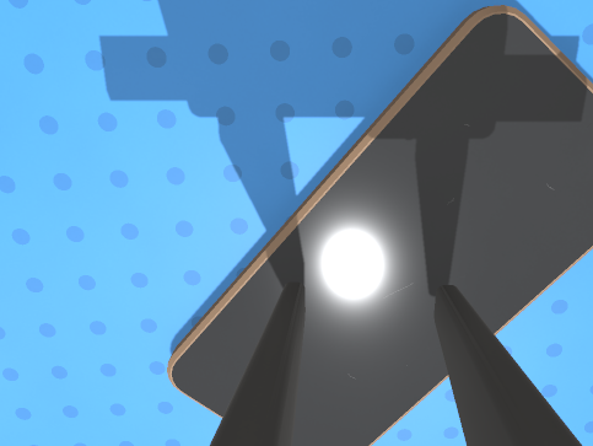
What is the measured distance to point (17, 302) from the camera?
167 millimetres

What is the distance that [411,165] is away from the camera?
134mm

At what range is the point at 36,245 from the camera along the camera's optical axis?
15.9 cm

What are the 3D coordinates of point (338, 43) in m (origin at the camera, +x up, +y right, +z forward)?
(0.048, 0.011, 0.131)

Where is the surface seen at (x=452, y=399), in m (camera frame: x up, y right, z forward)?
(-0.061, 0.054, 0.173)

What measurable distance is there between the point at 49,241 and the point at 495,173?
0.133 meters

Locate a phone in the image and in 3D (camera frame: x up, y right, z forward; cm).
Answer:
(420, 218), at (0.1, 3.5, 14.0)

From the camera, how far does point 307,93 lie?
0.137 meters

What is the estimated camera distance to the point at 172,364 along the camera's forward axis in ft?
0.536

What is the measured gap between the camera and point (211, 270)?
0.159 meters

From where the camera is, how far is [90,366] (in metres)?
0.175

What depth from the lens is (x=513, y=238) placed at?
0.140 metres
